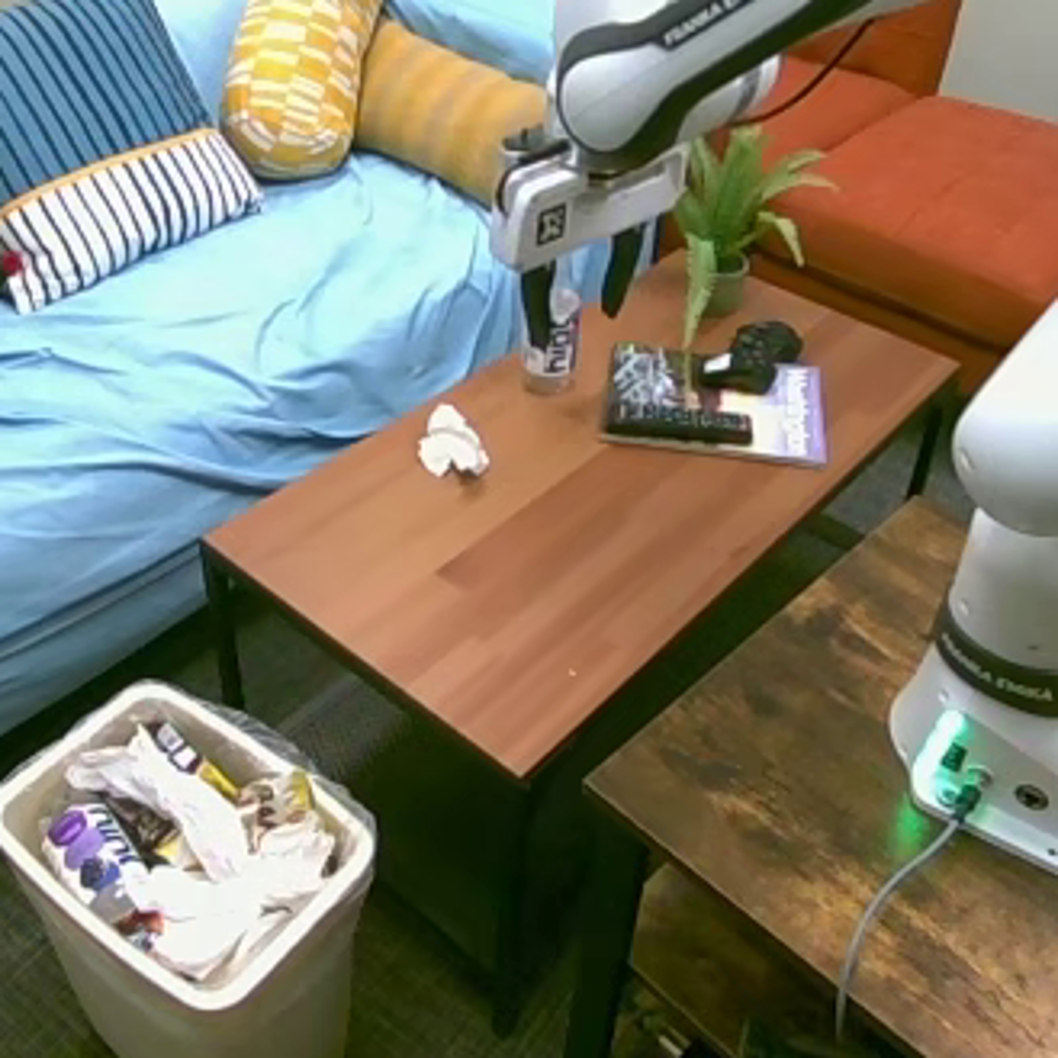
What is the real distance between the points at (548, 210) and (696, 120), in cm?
17.3
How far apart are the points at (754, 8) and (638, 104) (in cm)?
9.9
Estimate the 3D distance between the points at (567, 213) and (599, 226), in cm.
4.6
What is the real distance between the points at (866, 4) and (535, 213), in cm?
32.1
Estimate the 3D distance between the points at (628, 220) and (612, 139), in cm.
23.3
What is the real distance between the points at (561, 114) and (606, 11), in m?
0.107
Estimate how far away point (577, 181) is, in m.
1.012
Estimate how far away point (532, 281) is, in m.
1.065
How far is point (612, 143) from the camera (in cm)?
85.5
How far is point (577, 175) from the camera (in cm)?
100.9
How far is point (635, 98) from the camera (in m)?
0.831
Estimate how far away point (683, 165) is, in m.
1.088
